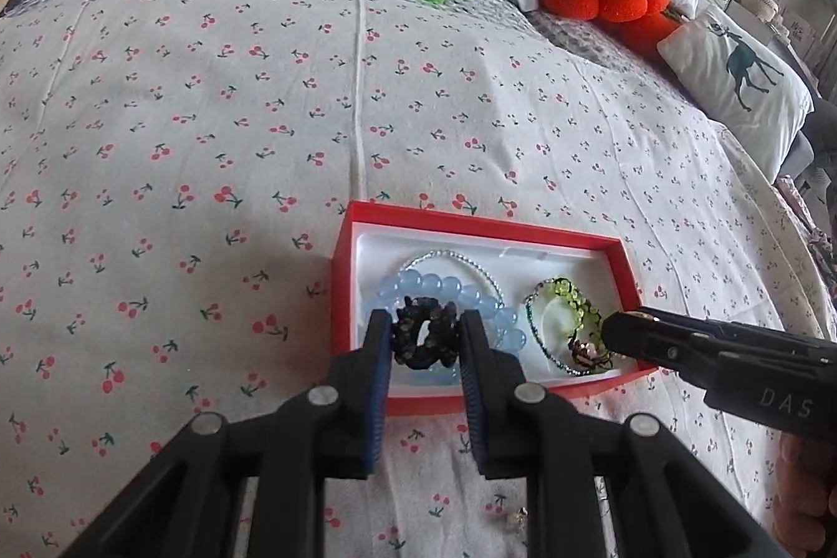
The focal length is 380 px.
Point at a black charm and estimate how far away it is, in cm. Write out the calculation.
Pixel: (440, 345)
Opposite edges: (424, 369), (427, 297)
Apparent size = sqrt((427 - 424)^2 + (369 - 297)^2) = 72 px
Physical size ≈ 2.3 cm
Depth = focal length * physical size / apparent size = 380 * 2.3 / 72 = 12.1 cm
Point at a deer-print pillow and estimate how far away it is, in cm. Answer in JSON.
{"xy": [738, 83], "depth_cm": 56.9}
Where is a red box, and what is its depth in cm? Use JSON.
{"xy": [375, 232], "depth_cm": 18.7}
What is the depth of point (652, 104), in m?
0.473
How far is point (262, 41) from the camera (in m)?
0.280
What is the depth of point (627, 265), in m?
0.221
